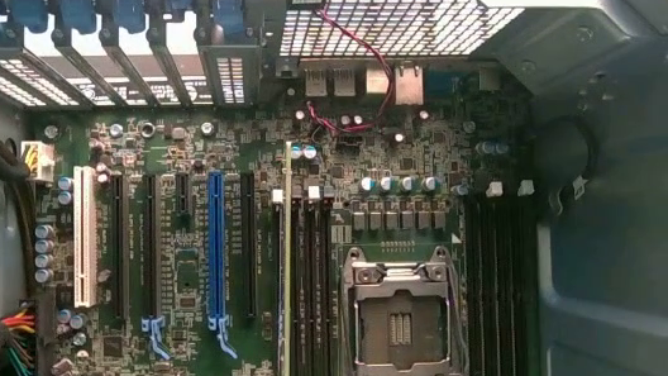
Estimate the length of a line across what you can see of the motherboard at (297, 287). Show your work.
True size ≈ 30.9 cm
Edges: (54, 297), (534, 279)
Size in the image = √((534 - 54)² + (297 - 279)²) = 480 px
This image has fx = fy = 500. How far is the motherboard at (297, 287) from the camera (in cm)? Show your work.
Depth = focal length × true size / size in the image = 500 × 30.9 / 480 = 32.2 cm
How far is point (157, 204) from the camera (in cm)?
31.1
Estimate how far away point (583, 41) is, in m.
0.217
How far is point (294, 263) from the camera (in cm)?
31.7
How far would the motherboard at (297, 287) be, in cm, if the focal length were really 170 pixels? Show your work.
Depth = focal length × true size / size in the image = 170 × 30.9 / 480 = 10.9 cm
